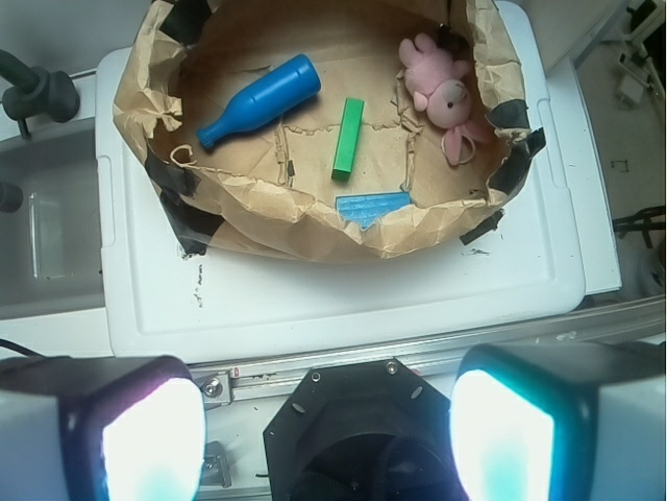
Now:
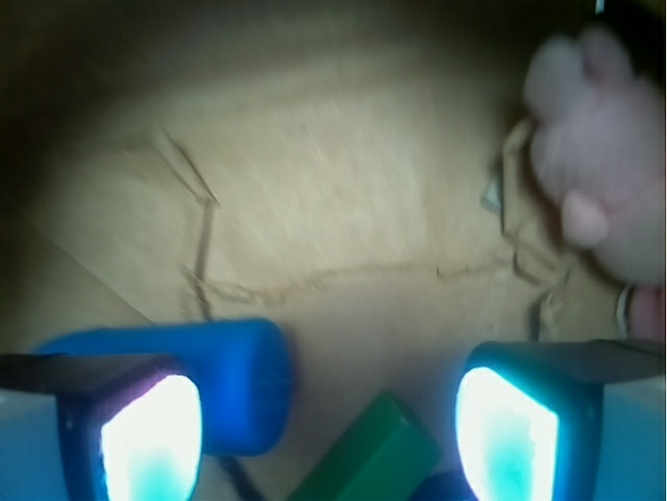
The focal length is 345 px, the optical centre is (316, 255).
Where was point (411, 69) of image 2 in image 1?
[365, 50]
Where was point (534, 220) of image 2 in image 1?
[409, 108]
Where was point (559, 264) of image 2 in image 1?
[418, 124]
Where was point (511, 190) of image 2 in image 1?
[401, 96]
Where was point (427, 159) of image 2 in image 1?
[370, 85]
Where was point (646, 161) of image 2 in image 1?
[438, 76]
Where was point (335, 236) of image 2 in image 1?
[331, 112]
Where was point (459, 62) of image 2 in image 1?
[384, 48]
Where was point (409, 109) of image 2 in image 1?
[363, 65]
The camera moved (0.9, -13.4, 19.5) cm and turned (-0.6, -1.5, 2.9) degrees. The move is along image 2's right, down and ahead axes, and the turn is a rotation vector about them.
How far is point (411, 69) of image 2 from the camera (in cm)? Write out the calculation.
Match in image 1: (365, 50)
Lens distortion: small
With the camera's turn undone = (365, 50) rotated by (0.6, 1.5, -2.9) degrees = (364, 42)
Disparity in x = 364 - 411 = -47 px
Pixels from centre = 364 - 316 = 48 px
Depth = (focal length * move right - pixels from centre * move ahead) / disparity = (345 * 0.9 - 48 * 19.5) / (-47) = (310.5 - 936) / (-47) = -625.5 / (-47) = 13.3 cm
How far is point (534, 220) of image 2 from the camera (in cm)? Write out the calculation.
Match in image 1: (409, 108)
Lens distortion: small
With the camera's turn undone = (409, 108) rotated by (0.6, 1.5, -2.9) degrees = (411, 98)
Disparity in x = 411 - 534 = -123 px
Pixels from centre = 411 - 316 = 95 px
Depth = (focal length * move right - pixels from centre * move ahead) / disparity = (345 * 0.9 - 95 * 19.5) / (-123) = (310.5 - 1852.5) / (-123) = -1542 / (-123) = 12.5 cm
